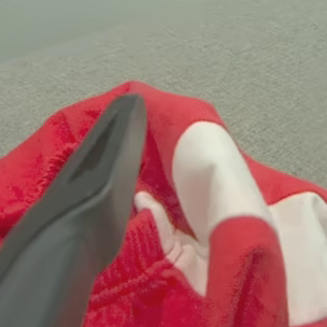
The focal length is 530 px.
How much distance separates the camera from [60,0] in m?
0.712

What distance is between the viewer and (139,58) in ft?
1.198

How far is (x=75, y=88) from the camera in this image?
1.095 ft

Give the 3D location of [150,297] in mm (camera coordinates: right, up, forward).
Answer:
(-3, -32, 135)

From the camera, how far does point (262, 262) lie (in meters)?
0.113

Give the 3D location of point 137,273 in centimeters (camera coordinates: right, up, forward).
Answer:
(-0.6, -2.7, 13.8)

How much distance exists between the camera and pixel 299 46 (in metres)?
0.383

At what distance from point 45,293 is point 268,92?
0.907 ft

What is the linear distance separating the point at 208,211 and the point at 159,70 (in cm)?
23.7

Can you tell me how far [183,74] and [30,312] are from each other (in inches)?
11.28

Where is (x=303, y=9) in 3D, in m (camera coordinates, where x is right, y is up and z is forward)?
(0.123, 0.135, 0.441)

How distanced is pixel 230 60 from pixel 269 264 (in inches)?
10.47

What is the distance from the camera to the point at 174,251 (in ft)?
0.471

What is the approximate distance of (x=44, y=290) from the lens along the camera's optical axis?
0.074 m

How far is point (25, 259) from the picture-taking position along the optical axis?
0.076m

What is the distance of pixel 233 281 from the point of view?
0.110 meters
